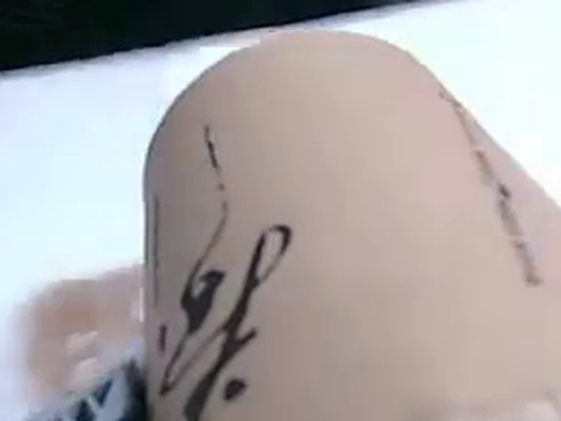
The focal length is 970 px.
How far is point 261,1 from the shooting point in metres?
0.852

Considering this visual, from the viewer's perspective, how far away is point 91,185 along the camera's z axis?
48.5cm

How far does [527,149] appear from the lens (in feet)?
1.579

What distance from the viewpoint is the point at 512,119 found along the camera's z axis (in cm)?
49.4

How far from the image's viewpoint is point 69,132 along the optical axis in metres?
0.508

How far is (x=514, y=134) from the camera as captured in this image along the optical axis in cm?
48.7

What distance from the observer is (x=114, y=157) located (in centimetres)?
49.6
